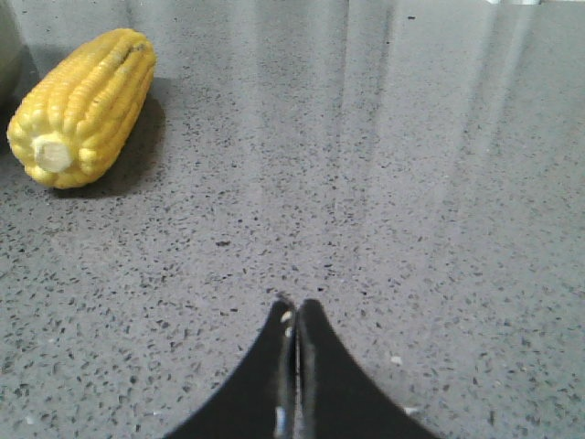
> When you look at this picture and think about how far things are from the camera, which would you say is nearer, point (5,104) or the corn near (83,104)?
corn near (83,104)
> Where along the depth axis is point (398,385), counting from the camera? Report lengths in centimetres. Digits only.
14.7
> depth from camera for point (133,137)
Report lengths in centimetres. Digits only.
27.4
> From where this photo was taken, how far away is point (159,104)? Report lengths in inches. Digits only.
12.3
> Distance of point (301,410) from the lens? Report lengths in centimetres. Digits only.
11.8
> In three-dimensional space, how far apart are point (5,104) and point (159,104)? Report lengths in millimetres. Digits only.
99
